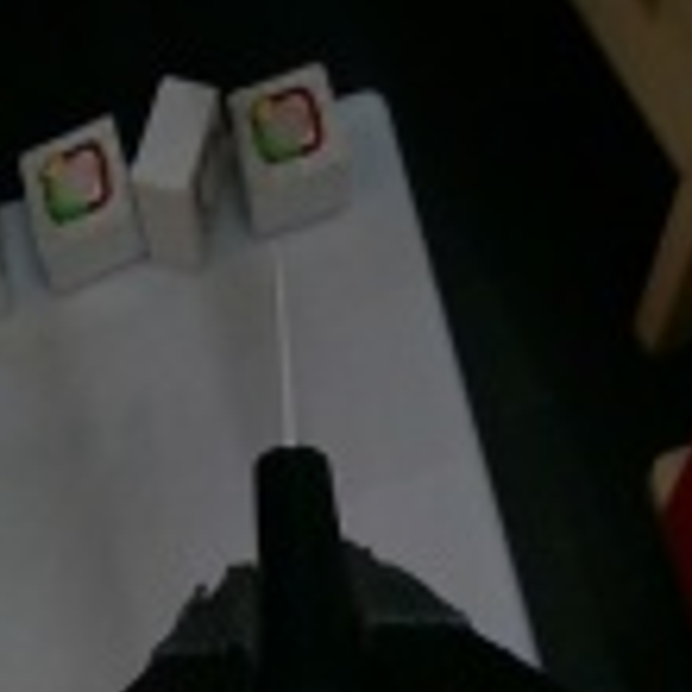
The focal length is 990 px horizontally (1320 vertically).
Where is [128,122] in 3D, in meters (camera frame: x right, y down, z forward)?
(-0.084, -0.064, 0.382)

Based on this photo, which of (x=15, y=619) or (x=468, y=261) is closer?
(x=15, y=619)

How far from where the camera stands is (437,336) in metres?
0.34

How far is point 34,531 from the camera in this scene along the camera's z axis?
0.31m

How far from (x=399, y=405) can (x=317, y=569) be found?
20.8 centimetres

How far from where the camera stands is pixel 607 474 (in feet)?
1.04

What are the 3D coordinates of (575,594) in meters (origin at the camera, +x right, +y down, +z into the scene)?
(0.069, 0.056, 0.300)

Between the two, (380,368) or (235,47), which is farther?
(235,47)

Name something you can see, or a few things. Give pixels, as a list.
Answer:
- thin blade [286, 368]

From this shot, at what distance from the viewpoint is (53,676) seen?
0.29m

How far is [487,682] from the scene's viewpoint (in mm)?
100

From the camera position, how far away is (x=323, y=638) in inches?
4.33

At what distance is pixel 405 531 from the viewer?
30.8cm

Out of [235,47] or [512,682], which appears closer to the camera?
[512,682]

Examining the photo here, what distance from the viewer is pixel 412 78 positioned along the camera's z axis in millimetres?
389

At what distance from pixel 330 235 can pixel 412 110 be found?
54mm

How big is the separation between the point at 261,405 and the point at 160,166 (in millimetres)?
67

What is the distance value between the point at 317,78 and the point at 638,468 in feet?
0.48
